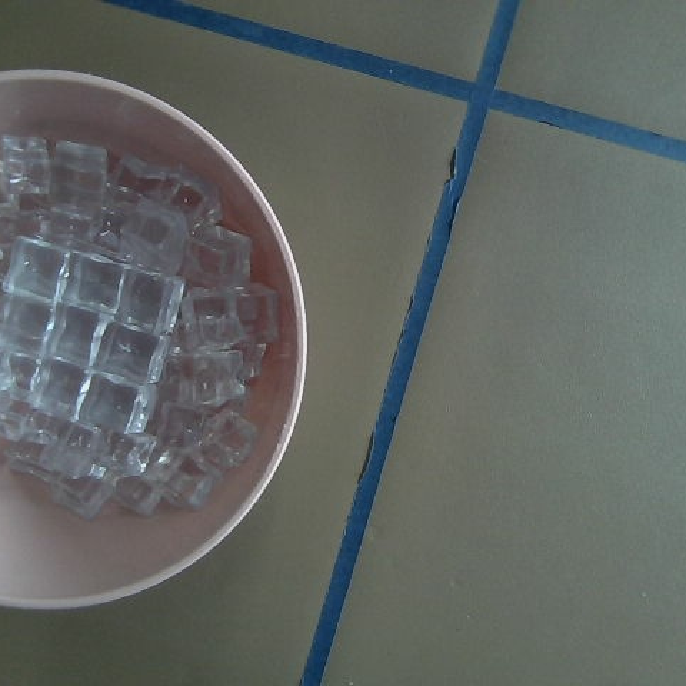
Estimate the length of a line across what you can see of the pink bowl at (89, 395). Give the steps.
Actual size ≈ 20.0 cm
Edge pixels: (89, 76), (89, 603)
Size in pixels = 603 - 76 = 527 px
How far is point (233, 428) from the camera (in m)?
0.294
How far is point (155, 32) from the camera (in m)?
0.335
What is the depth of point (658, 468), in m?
0.335
